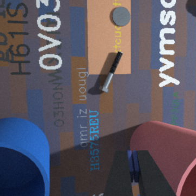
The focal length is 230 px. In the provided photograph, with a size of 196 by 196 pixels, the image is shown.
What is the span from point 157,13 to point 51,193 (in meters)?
0.217

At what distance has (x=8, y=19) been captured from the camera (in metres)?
0.211

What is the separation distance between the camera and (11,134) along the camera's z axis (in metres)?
0.169

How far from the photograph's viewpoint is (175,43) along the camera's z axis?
0.811 ft

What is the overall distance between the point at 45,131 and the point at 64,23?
10.7cm

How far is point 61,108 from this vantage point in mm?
231

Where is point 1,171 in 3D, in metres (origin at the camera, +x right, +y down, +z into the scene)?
(-0.091, 0.069, 0.222)

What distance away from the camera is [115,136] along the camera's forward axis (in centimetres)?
24.6

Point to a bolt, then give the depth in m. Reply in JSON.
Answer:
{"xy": [111, 73], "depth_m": 0.229}

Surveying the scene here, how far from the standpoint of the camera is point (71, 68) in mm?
228

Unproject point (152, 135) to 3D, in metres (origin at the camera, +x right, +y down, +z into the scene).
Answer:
(0.050, 0.034, 0.207)

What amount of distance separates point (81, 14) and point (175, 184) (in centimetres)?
17.1

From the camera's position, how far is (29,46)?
21.7 cm

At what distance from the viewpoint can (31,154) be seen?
6.05 inches

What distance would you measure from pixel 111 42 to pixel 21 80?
0.095m

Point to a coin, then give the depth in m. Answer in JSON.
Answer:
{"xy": [121, 16], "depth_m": 0.229}

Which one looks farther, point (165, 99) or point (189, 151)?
point (165, 99)
